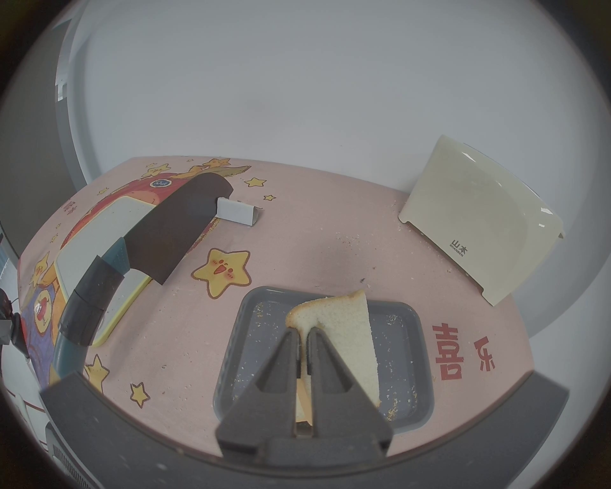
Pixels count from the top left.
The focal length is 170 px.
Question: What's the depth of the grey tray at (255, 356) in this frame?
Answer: approximately 10.4 centimeters

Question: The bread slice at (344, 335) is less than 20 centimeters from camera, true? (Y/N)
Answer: Y

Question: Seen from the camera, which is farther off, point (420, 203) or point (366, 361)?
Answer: point (420, 203)

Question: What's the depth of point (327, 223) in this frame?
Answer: approximately 23.5 centimeters

